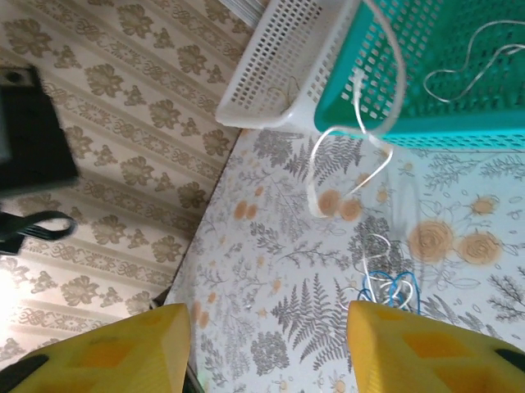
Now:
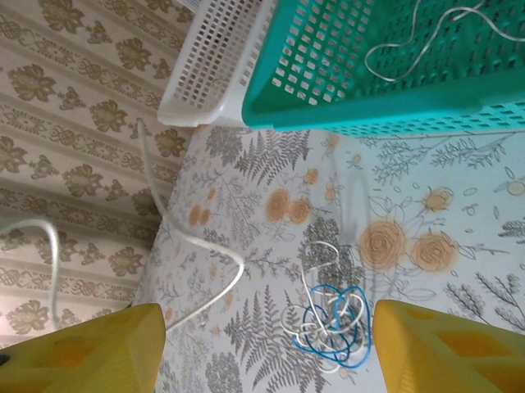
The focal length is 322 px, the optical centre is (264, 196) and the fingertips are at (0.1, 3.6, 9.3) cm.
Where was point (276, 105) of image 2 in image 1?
[343, 115]
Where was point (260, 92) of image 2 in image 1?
[331, 103]
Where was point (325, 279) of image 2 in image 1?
[375, 269]
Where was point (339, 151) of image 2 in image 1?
[391, 160]
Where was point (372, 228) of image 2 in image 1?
[421, 227]
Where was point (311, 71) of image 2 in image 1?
[374, 88]
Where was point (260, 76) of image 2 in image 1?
[331, 90]
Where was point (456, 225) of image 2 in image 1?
[501, 227]
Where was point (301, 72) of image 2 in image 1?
[365, 88]
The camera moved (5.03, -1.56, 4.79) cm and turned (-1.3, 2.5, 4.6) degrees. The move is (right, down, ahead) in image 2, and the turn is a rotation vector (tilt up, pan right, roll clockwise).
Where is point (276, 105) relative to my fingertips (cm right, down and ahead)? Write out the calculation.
Same point in image 1: (343, 115)
Lens distortion: small
Corrected for the turn = (343, 115) rotated by (1.3, -2.5, -4.6) degrees = (322, 102)
Parallax in x = 322 - 276 = 46 px
Pixels from centre = 322 - 264 = 58 px
Depth = (focal length · move right - pixels from centre · move ahead) / parallax = (322 · 5.03 - 58 · 4.79) / 46 = (1619.66 - 277.82) / 46 = 1341.84 / 46 = 29.2 cm
Right of the camera = (x - centre x) · depth / focal length = (276 - 264) · 29.2 / 322 = 1.1 cm
Down from the camera = (y - centre y) · depth / focal length = (105 - 196) · 29.2 / 322 = -8.3 cm
Offset = (right, down, depth) - fingertips = (1.1, -8.3, 29.2) - (0.1, 3.6, 9.3) = (1.0, -11.9, 19.9) cm
Between the fingers? no
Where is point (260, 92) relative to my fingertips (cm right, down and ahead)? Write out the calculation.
Same point in image 1: (331, 103)
Lens distortion: small
Corrected for the turn = (331, 103) rotated by (1.3, -2.5, -4.6) degrees = (309, 91)
Parallax in x = 309 - 260 = 49 px
Pixels from centre = 309 - 264 = 45 px
Depth = (focal length · move right - pixels from centre · move ahead) / parallax = (322 · 5.03 - 45 · 4.79) / 49 = (1619.66 - 215.55) / 49 = 1404.11 / 49 = 28.7 cm
Right of the camera = (x - centre x) · depth / focal length = (260 - 264) · 28.7 / 322 = -0.4 cm
Down from the camera = (y - centre y) · depth / focal length = (92 - 196) · 28.7 / 322 = -9.3 cm
Offset = (right, down, depth) - fingertips = (-0.4, -9.3, 28.7) - (0.1, 3.6, 9.3) = (-0.5, -12.9, 19.4) cm
Between the fingers? no
